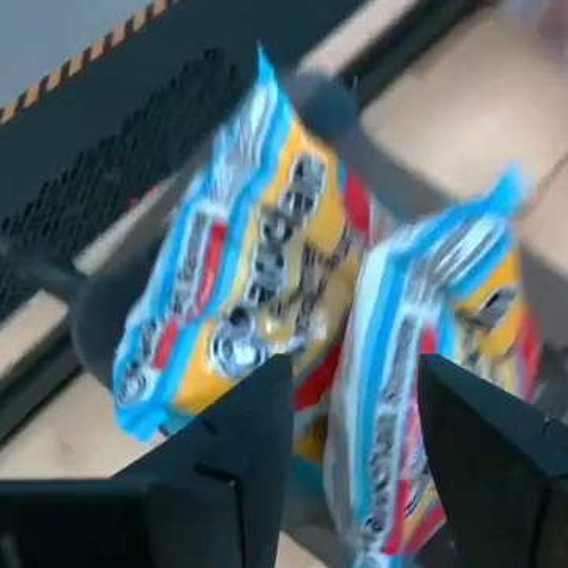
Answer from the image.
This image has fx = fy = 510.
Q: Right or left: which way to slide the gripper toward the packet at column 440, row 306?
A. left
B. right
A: B. right
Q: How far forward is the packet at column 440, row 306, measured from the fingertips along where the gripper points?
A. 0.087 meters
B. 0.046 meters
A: B. 0.046 meters
